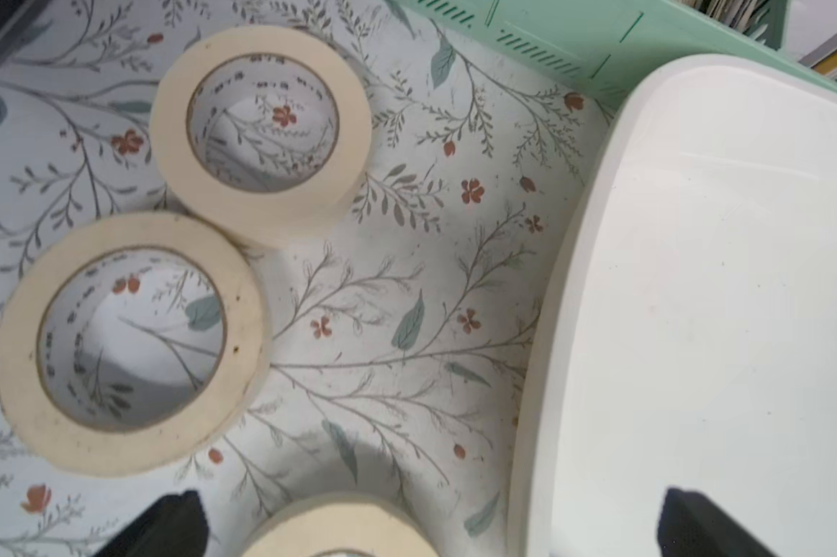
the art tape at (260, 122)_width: 11 centimeters
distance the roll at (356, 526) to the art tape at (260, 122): 22 centimeters
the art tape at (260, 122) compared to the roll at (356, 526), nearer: The roll
